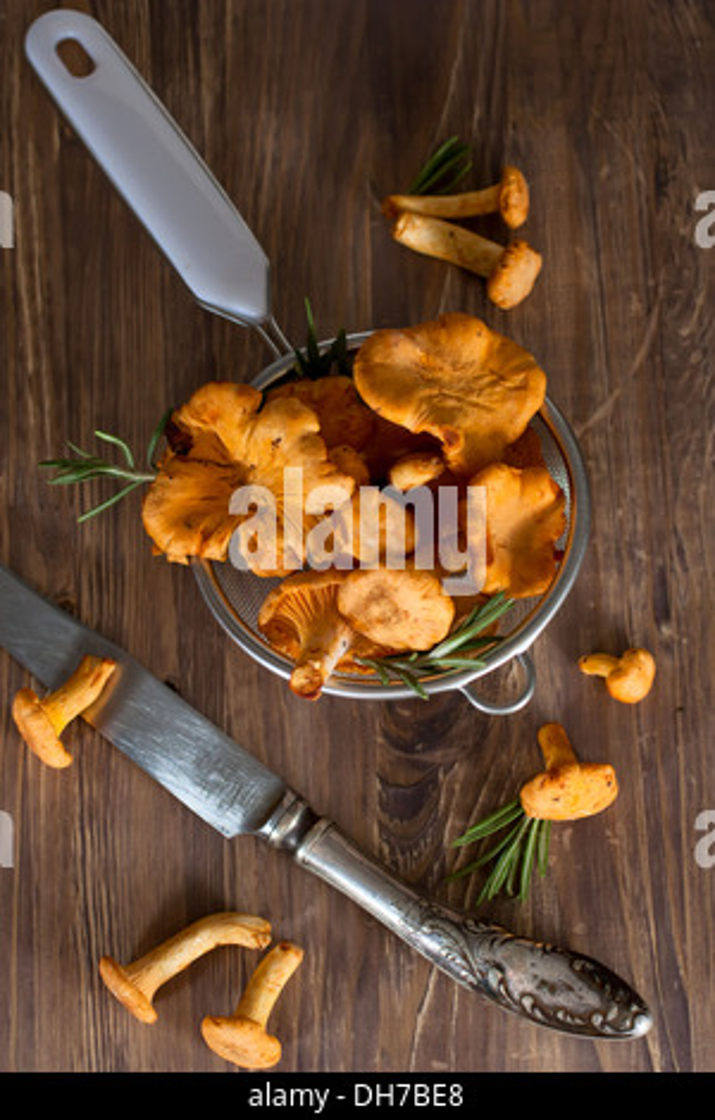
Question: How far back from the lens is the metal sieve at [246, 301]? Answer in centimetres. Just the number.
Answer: 53.6

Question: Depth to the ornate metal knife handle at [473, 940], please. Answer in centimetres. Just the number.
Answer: 53.6

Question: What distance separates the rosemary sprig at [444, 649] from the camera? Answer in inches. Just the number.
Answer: 19.3

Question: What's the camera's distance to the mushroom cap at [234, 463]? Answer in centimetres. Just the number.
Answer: 47.6

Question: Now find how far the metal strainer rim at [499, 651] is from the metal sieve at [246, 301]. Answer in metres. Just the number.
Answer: 0.128

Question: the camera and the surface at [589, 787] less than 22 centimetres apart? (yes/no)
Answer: no

